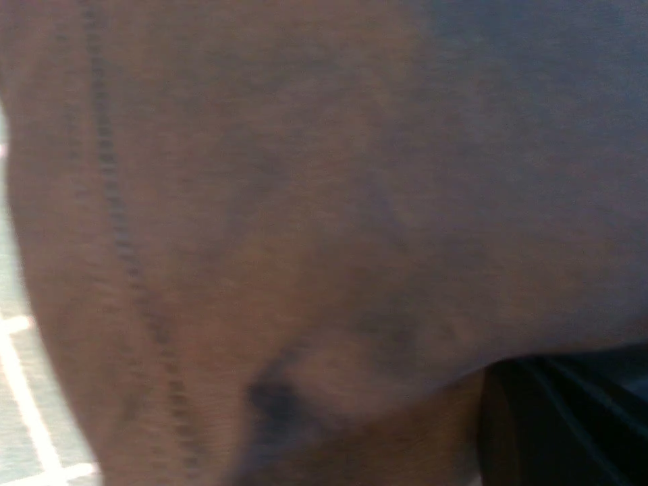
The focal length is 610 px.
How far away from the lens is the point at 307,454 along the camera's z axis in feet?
0.431

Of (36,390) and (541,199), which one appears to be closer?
(541,199)

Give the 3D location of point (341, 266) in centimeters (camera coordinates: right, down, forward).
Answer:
(0.4, 0.5, 12.6)

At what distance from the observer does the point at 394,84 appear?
0.128 m

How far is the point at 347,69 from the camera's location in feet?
0.421

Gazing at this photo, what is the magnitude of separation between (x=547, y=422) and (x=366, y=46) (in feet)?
0.262

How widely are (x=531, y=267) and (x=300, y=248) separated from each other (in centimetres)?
4.6

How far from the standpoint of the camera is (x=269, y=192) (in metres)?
0.128

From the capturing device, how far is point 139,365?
134 millimetres

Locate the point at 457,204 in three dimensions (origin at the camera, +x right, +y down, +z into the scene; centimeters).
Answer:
(2.7, -0.8, 12.5)

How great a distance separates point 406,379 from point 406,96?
0.059m

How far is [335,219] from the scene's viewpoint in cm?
12.6

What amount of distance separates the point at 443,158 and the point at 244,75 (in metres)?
0.045

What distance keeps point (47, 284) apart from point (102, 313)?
0.015m

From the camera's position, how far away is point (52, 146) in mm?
134

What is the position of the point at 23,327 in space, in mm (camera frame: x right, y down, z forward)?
(-72, 20, 143)

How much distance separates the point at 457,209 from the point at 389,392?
40 millimetres

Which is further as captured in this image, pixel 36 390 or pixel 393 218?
pixel 36 390

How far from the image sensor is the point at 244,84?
5.08 inches

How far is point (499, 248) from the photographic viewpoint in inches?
4.84
